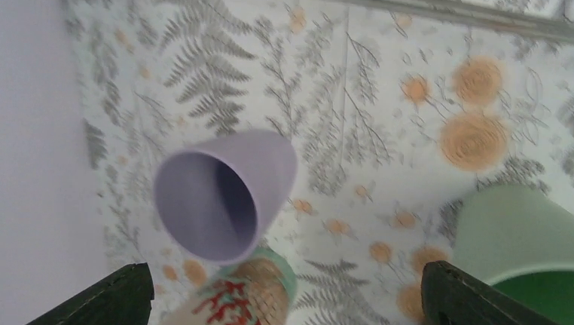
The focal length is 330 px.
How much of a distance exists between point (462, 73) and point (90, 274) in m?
0.457

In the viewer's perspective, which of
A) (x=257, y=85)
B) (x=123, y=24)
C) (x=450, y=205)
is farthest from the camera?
(x=123, y=24)

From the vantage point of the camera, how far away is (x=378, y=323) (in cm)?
30.5

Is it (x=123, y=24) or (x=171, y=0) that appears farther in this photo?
(x=123, y=24)

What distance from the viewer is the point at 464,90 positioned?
225 millimetres

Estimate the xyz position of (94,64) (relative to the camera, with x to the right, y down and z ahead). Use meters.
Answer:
(-0.201, -0.102, 0.332)

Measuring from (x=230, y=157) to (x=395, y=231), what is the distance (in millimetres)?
160

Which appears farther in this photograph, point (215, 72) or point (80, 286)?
point (80, 286)

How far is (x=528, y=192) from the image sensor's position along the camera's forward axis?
0.214 m

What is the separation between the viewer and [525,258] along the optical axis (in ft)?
0.417

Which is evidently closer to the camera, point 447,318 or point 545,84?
point 447,318

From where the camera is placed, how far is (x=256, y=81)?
276mm

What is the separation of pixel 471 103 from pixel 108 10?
1.074ft

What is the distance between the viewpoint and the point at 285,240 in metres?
0.314

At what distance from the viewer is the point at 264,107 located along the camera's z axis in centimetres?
28.0

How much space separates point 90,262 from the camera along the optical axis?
0.400 meters

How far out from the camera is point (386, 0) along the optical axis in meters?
0.225

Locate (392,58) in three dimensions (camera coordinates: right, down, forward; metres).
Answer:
(0.075, -0.074, 0.234)

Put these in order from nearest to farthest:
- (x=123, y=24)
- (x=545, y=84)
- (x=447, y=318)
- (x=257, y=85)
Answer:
1. (x=447, y=318)
2. (x=545, y=84)
3. (x=257, y=85)
4. (x=123, y=24)

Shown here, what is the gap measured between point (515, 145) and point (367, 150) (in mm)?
99

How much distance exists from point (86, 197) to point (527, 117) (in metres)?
0.438

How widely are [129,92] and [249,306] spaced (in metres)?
0.238

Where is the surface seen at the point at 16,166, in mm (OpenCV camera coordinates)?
(-261, 4, 304)
